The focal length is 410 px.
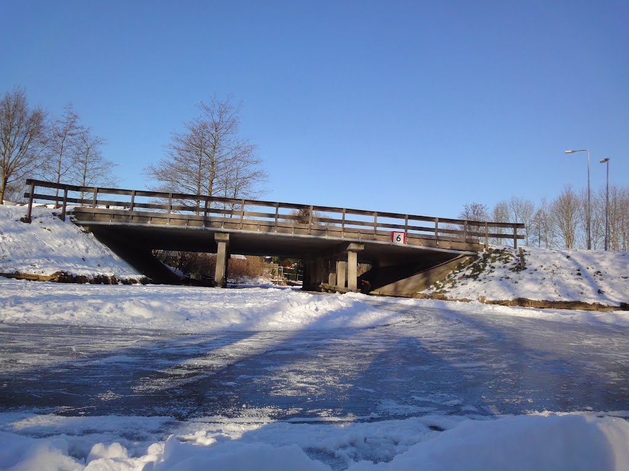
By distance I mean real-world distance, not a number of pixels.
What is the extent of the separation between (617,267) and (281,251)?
67.0 ft

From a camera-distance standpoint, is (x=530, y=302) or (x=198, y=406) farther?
(x=530, y=302)

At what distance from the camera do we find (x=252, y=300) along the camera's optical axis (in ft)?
41.2

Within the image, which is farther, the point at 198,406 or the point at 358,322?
the point at 358,322

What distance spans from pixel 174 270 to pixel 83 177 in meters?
10.2

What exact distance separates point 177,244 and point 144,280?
30.2 feet

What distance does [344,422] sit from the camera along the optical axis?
10.5 ft

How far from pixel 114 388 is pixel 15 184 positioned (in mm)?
38165

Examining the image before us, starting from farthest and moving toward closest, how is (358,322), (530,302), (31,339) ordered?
(530,302), (358,322), (31,339)

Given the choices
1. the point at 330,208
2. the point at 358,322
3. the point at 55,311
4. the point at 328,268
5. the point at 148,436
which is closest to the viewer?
the point at 148,436

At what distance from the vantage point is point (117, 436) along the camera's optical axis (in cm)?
268

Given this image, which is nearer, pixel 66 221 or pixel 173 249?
pixel 66 221

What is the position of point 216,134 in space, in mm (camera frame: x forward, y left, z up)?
(31859, 7567, 7851)

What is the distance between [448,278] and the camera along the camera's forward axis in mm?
23922

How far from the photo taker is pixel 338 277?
25.5 metres

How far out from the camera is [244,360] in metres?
5.46

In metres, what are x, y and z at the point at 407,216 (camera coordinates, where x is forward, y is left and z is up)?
(23.73, -5.35, 1.08)

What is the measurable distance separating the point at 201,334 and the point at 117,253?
17.4 metres

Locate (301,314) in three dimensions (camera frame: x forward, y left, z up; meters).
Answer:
(10.32, 0.33, -1.97)

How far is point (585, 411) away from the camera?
3.67 meters

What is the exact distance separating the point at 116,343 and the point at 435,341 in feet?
18.4

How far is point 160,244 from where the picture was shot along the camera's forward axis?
29.1 metres

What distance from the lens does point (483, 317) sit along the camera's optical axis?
13.4 meters
